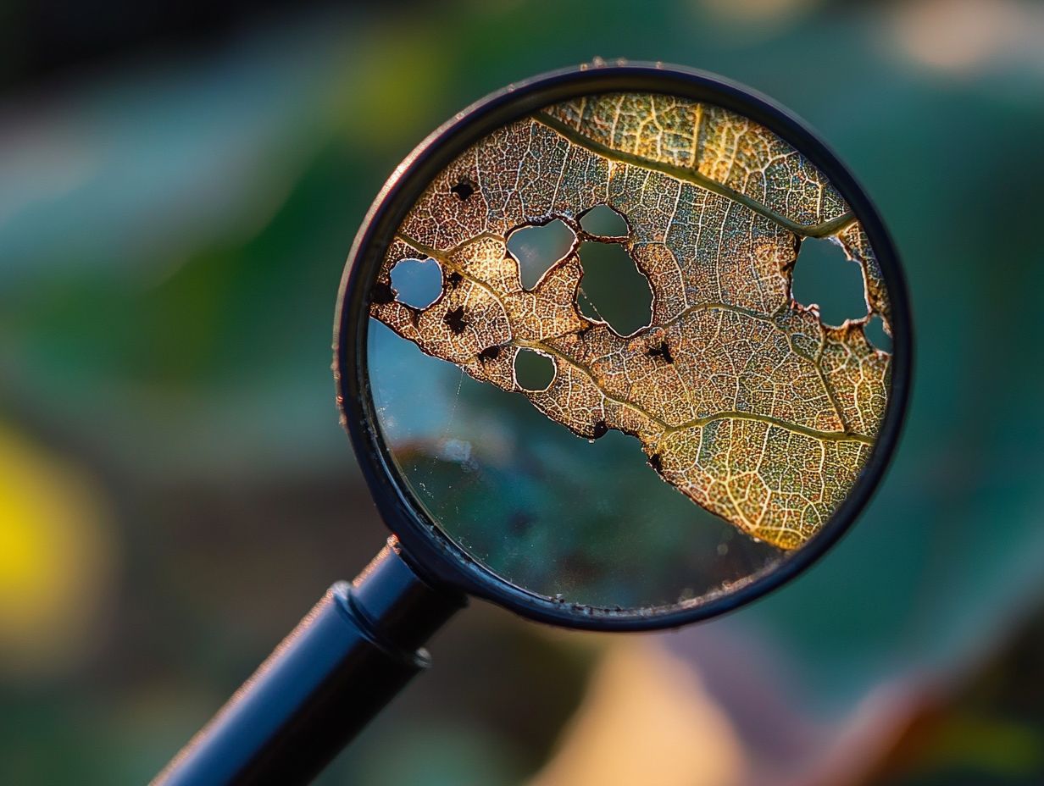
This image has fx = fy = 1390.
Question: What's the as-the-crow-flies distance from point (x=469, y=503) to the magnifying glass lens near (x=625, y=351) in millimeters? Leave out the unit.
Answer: 23

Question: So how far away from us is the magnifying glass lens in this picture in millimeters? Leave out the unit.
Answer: 147

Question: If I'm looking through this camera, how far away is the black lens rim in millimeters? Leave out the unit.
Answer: 146

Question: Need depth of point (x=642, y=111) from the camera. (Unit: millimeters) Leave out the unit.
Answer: 143

